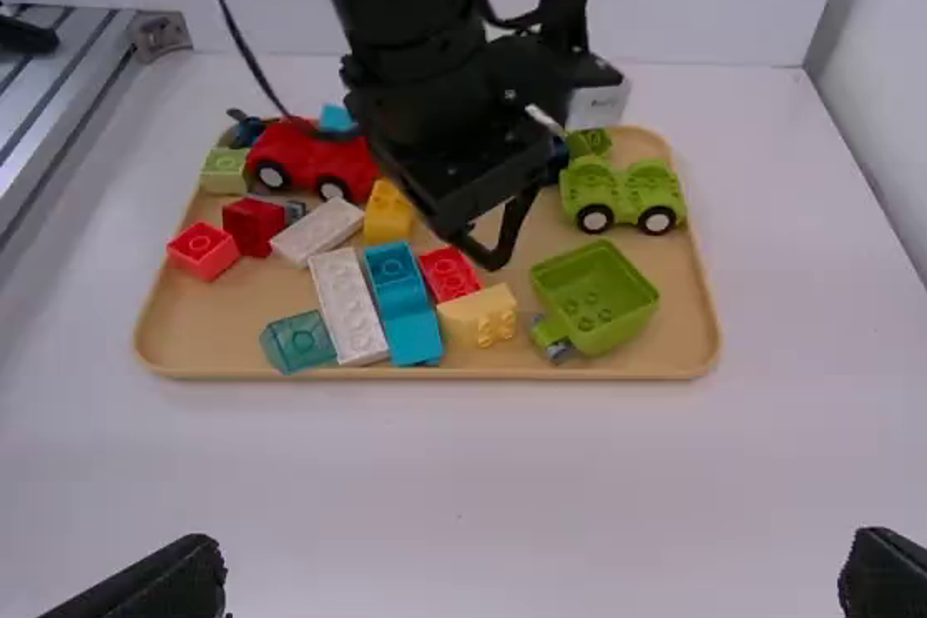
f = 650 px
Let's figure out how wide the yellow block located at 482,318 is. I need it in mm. 47 mm
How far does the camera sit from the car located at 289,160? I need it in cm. 48.8 cm
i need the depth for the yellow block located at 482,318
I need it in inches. 16.0 in
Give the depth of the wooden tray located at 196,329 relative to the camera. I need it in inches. 16.8 in
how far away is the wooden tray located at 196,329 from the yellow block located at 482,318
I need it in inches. 7.5 in
